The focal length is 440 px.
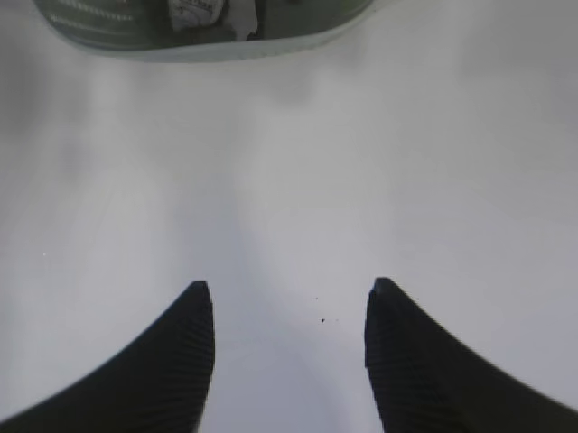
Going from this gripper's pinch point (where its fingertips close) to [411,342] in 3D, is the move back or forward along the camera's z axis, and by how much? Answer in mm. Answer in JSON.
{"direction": "back", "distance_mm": 36}

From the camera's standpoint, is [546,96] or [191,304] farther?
[546,96]

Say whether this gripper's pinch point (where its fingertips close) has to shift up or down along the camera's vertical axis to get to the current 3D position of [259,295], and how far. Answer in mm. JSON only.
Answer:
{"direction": "down", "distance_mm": 37}

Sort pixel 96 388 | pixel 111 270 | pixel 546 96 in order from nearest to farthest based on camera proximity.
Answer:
pixel 96 388 → pixel 546 96 → pixel 111 270

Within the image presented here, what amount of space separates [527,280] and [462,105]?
0.118 meters

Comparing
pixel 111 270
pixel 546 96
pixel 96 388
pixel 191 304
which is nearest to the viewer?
pixel 96 388

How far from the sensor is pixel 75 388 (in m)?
0.072

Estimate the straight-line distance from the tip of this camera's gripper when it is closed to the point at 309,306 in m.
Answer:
0.174

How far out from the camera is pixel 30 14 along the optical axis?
10.50 inches

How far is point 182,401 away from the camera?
9.0cm

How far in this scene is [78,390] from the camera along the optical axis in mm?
71

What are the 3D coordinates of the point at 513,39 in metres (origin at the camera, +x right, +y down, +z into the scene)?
(0.130, -0.094, 0.261)

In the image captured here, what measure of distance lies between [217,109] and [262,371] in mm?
173

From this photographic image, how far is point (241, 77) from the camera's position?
26.8 cm

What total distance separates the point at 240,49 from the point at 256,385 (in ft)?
0.725

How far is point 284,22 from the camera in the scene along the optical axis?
26.2cm

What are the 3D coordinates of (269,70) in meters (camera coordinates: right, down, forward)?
(-0.013, -0.078, 0.268)

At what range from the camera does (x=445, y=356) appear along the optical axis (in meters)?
0.080

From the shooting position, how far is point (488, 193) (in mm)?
275

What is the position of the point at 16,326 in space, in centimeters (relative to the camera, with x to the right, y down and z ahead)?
(-18.1, 8.4, 29.5)

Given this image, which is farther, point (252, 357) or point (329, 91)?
point (252, 357)

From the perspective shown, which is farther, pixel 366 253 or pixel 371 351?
pixel 366 253

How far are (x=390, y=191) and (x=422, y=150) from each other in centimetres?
3.2

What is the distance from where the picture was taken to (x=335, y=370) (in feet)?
0.967

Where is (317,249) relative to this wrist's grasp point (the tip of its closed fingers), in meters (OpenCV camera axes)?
(0.018, 0.007, 0.162)

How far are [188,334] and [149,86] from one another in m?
0.213

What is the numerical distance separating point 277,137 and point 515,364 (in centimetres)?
21.3
